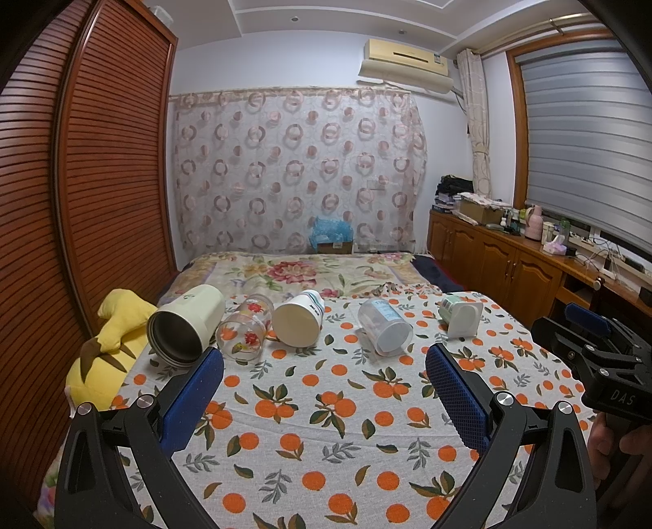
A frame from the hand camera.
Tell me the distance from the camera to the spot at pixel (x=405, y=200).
approx. 7.0 ft
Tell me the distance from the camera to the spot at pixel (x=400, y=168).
approx. 6.7 ft
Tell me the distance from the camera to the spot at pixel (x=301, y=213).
approx. 7.0 ft
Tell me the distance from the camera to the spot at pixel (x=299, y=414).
approx. 0.8 ft
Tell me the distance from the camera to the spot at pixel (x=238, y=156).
approx. 6.2 ft
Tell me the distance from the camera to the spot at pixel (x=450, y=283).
approx. 3.9 ft
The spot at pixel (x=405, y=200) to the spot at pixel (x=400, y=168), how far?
approx. 1.0 ft
